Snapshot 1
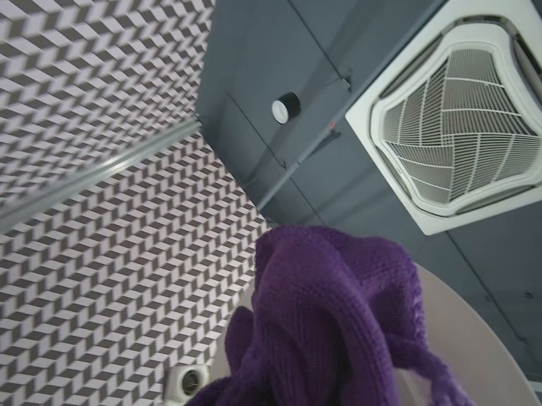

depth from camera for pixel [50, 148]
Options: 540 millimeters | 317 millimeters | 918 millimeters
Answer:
540 millimeters
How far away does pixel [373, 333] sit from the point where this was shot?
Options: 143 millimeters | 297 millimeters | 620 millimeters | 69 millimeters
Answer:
69 millimeters
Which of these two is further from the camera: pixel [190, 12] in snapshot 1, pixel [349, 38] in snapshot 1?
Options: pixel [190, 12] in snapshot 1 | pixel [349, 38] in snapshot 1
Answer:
pixel [349, 38] in snapshot 1
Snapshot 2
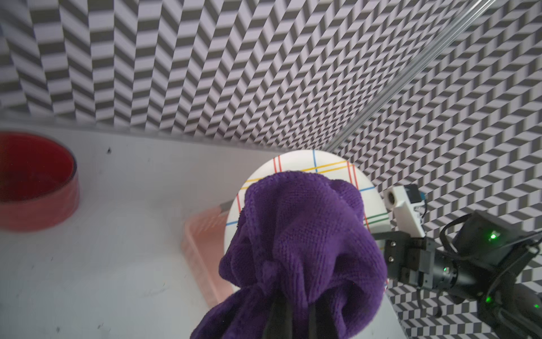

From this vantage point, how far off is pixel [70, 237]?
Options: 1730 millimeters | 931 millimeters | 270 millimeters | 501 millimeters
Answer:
270 millimeters
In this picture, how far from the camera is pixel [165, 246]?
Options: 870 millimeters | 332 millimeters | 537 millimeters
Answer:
332 millimeters
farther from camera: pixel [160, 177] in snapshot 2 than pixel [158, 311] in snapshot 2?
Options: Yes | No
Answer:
Yes
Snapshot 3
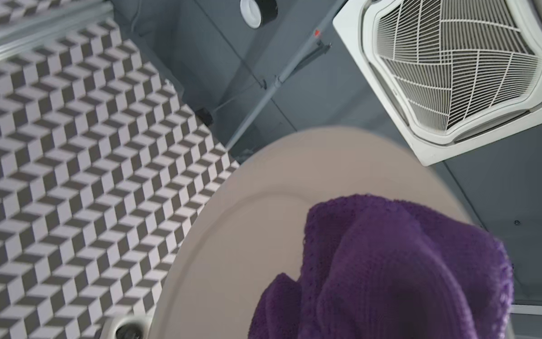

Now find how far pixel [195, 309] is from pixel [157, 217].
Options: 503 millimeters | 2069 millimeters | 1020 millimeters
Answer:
503 millimeters
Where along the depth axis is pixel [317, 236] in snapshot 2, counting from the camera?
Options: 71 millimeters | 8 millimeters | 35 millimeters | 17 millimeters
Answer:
71 millimeters
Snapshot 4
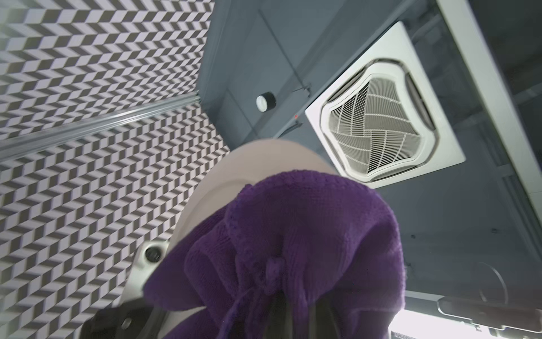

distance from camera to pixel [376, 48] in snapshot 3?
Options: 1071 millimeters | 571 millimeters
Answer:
1071 millimeters
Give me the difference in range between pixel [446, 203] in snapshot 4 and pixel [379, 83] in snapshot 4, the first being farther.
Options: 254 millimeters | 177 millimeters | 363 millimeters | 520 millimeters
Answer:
254 millimeters
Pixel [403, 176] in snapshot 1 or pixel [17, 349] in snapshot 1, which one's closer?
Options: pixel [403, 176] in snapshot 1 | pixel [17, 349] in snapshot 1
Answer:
pixel [17, 349] in snapshot 1
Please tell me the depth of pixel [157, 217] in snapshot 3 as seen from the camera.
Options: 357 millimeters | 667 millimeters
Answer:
667 millimeters
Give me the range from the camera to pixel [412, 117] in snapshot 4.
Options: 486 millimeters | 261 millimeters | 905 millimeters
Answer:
905 millimeters
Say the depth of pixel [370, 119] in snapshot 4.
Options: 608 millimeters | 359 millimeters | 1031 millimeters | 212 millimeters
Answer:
1031 millimeters
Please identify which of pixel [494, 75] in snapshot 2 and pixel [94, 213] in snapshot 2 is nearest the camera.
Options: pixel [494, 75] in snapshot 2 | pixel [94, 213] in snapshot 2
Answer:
pixel [94, 213] in snapshot 2
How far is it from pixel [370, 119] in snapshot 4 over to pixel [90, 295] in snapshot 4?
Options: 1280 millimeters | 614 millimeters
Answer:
1280 millimeters
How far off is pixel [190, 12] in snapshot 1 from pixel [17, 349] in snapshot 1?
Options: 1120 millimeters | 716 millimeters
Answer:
716 millimeters
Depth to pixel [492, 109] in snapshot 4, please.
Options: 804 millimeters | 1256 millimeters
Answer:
804 millimeters
